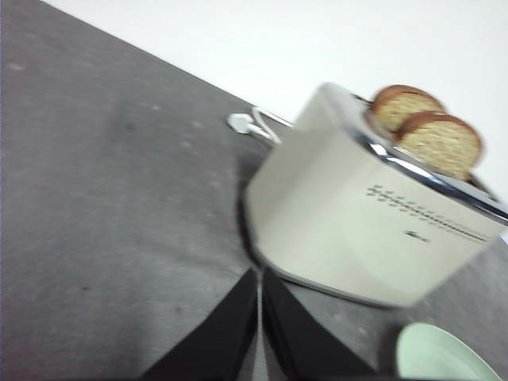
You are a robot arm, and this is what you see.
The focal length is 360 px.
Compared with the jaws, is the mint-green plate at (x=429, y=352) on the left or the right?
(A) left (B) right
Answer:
(B) right
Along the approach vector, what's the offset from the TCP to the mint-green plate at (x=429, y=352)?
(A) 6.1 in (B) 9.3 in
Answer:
(B) 9.3 in
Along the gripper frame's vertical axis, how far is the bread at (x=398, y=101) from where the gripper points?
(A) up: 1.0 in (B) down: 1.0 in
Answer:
(A) up: 1.0 in
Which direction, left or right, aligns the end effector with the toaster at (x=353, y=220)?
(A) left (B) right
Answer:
(B) right
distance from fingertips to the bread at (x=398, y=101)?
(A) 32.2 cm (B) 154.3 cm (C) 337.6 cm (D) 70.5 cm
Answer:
(A) 32.2 cm
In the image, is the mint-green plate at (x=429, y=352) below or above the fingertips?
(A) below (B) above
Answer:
(A) below
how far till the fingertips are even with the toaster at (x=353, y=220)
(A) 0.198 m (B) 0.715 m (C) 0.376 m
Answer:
(A) 0.198 m
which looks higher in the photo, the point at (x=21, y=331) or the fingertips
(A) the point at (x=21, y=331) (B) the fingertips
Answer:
(B) the fingertips
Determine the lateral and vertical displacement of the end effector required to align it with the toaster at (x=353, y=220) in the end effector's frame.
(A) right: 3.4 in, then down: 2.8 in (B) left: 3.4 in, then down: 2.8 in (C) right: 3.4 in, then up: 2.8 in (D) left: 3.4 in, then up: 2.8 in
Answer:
(A) right: 3.4 in, then down: 2.8 in
